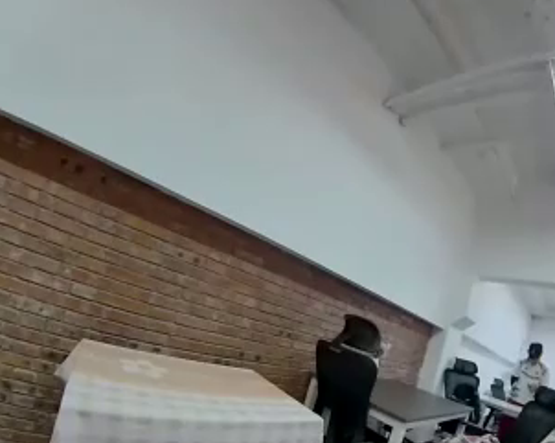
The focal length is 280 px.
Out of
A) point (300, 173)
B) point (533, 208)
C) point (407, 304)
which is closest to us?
point (300, 173)

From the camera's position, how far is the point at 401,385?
2056mm

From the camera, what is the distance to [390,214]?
2140 millimetres

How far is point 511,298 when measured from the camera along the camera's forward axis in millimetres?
3994

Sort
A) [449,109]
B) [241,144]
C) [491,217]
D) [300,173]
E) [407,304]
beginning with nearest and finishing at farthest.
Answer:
[241,144]
[300,173]
[449,109]
[407,304]
[491,217]

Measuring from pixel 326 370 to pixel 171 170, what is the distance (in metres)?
1.336

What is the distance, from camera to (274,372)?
63.93 inches

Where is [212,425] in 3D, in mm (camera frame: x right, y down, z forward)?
(-225, 549, 677)

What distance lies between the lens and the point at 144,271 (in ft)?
4.479

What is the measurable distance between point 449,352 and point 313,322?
2001mm

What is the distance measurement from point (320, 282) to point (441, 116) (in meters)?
1.944

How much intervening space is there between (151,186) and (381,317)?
1950 millimetres

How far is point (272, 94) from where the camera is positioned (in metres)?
1.658

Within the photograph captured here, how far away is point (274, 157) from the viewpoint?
5.371ft

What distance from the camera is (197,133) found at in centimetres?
142.8

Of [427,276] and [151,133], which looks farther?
[427,276]

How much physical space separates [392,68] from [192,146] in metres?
1.836

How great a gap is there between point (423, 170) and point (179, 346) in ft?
7.971

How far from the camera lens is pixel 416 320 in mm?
2499

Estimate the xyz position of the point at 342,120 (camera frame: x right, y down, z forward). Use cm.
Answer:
(41.1, -70.8, 193.1)

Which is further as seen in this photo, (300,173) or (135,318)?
(300,173)

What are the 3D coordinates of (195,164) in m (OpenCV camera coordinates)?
(-0.386, -0.272, 1.414)
